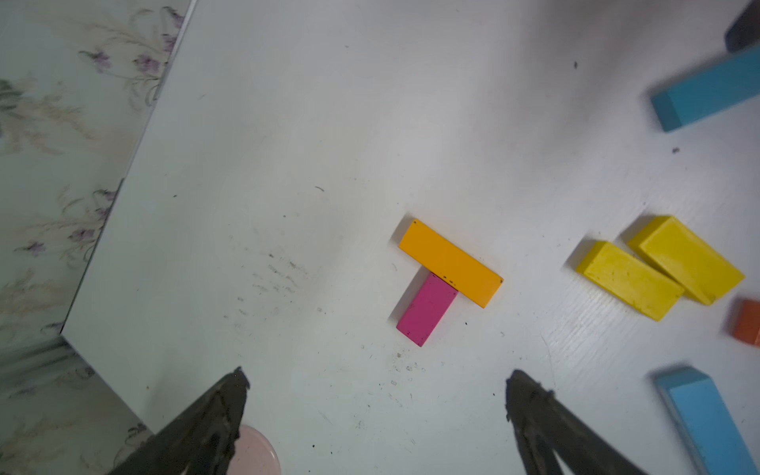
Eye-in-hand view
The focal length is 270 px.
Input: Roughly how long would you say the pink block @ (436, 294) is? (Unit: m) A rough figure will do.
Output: 0.06
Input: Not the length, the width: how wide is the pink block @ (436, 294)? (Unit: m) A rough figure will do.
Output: 0.03
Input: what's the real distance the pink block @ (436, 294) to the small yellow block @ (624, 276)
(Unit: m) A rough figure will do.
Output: 0.14
